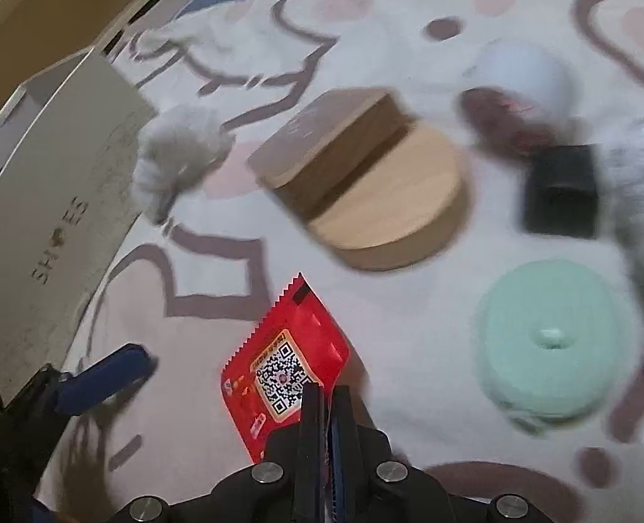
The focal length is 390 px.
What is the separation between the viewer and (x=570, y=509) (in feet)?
0.251

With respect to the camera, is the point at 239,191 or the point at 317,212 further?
the point at 239,191

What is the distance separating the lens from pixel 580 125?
0.126 meters

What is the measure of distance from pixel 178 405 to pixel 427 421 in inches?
4.43

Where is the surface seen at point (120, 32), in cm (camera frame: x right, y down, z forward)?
(-40.9, -48.1, 61.6)

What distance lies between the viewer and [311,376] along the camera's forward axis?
0.395ft

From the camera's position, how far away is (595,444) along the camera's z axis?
0.083 metres

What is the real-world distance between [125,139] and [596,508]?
0.319 m

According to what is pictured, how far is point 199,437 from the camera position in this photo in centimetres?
14.8

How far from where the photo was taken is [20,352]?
8.15 inches

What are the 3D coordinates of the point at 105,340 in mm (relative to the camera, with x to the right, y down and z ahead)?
(-135, 47, 212)

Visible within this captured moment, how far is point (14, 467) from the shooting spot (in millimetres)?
113

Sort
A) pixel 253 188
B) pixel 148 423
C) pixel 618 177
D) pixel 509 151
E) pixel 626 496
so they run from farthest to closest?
pixel 253 188, pixel 148 423, pixel 509 151, pixel 618 177, pixel 626 496

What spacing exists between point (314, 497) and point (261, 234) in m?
0.134

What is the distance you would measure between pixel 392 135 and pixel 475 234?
5.5 centimetres

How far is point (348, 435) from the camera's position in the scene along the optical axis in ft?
0.294

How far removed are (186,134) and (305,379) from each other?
163 mm

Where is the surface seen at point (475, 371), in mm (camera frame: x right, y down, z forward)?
(48, 34, 111)

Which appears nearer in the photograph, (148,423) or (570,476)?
(570,476)

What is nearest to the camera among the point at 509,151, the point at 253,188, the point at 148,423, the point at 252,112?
the point at 509,151

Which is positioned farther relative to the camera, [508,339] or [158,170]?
[158,170]

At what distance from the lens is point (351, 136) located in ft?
0.469

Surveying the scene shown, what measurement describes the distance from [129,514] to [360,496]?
4.8 centimetres
